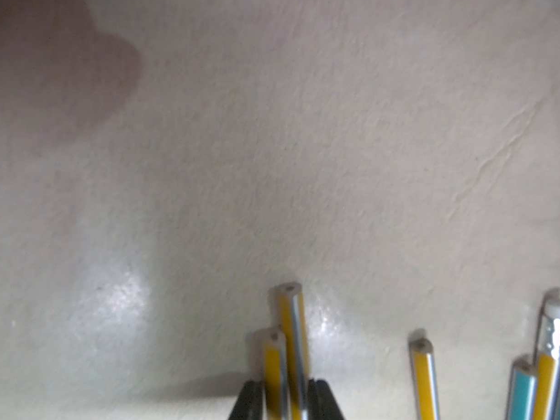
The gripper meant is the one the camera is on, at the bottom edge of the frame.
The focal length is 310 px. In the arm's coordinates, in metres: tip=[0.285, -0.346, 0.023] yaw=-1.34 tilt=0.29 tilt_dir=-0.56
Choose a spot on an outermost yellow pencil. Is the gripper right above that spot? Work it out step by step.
Outermost yellow pencil: at (291, 313)
Where the gripper would land: (289, 392)
Error right in the picture ≈ 0.001 m
Error up in the picture ≈ 0.025 m
Picture right, in the arm's axes = (cos(yaw), sin(yaw)) = (cos(-1.34), sin(-1.34)) = (0.229, -0.973)
Picture up, in the arm's axes = (-sin(yaw), cos(yaw)) = (0.973, 0.229)
Move = error right · picture right + error up · picture up = 0.001 · (0.229, -0.973) + 0.025 · (0.973, 0.229) = (0.025, 0.005) m
Goal = tip + move = (0.285, -0.346) + (0.025, 0.005) = (0.310, -0.341) m
Distance to move = √(0.025² + 0.005²) = 0.025 m
Lined up (within 0.02 m)? 0.025 ≥ 0.02, so no
